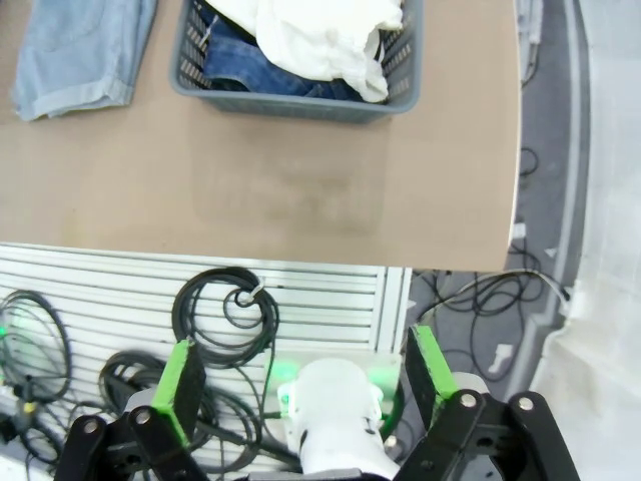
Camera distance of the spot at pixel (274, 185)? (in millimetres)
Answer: 428 mm.
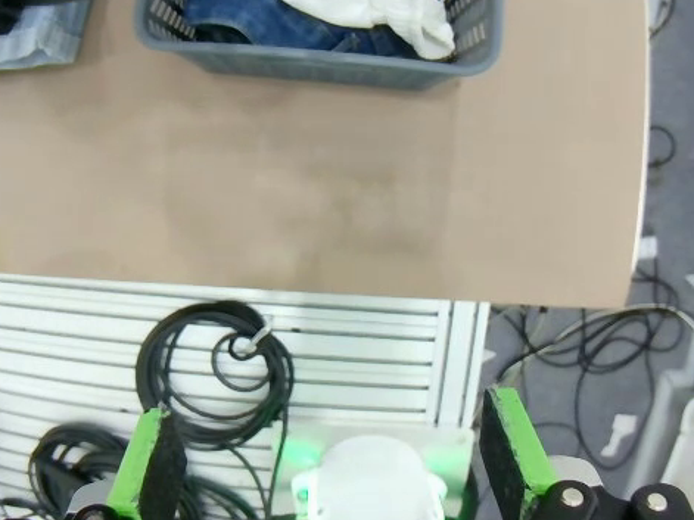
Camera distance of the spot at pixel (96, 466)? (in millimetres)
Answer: 579 mm.
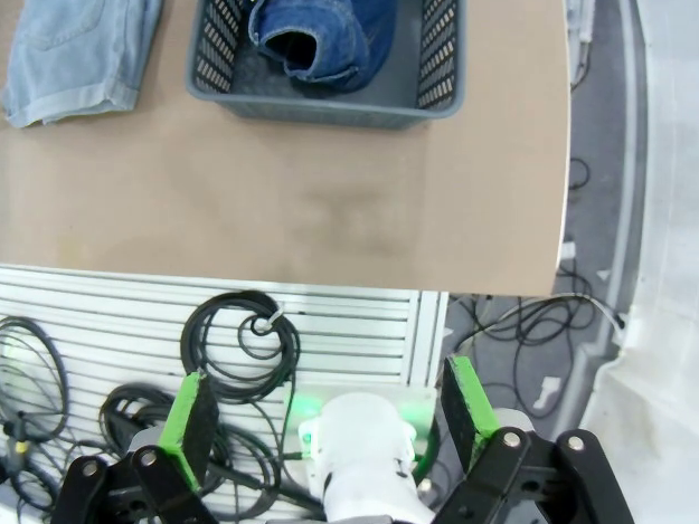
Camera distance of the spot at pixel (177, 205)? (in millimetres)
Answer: 419 mm.
